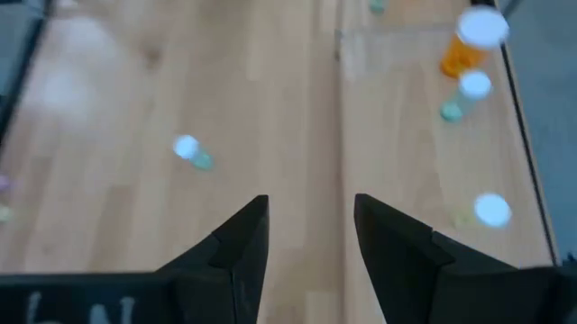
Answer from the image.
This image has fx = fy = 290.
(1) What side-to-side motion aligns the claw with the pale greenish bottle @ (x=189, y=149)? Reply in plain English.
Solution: It's 0.124m to the left.
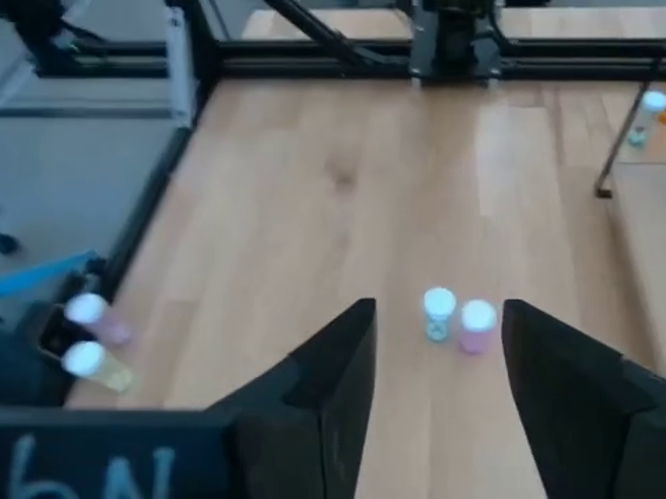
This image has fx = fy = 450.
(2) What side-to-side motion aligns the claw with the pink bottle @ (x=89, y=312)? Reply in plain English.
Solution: It's 0.278m to the left.
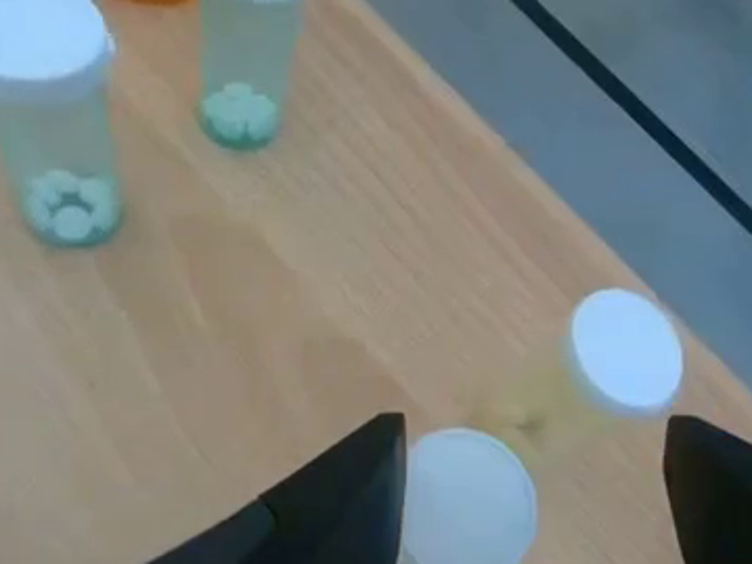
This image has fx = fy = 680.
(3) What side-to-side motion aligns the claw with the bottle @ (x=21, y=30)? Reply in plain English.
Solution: It's 0.090m to the left.
